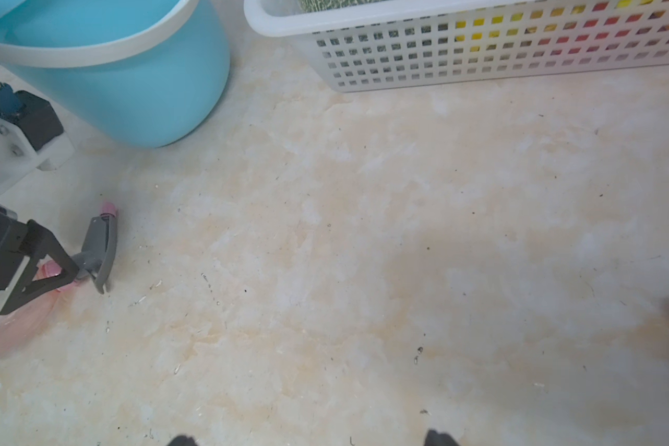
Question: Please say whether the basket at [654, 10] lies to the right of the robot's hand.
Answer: yes

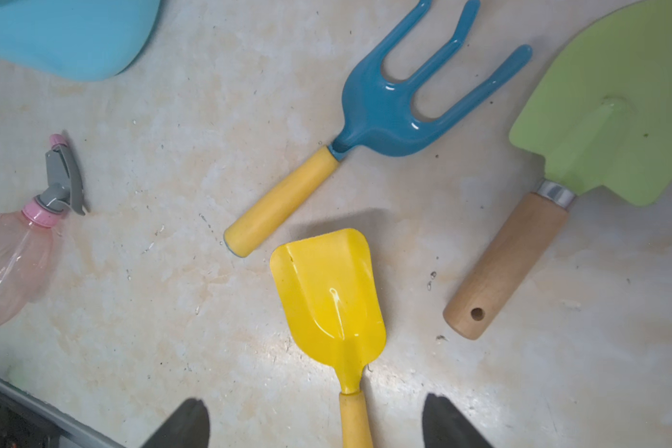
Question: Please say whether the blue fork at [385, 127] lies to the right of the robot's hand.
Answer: yes

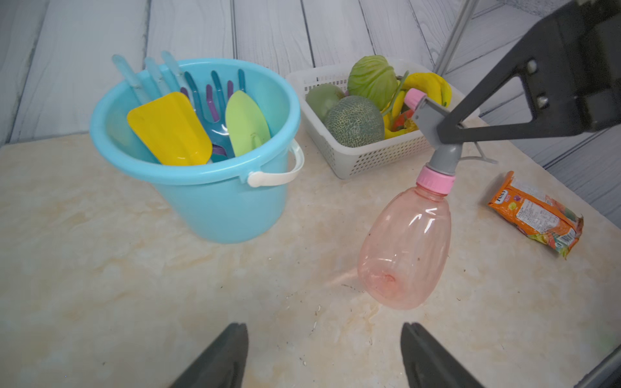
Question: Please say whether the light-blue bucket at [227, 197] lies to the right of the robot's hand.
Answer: no

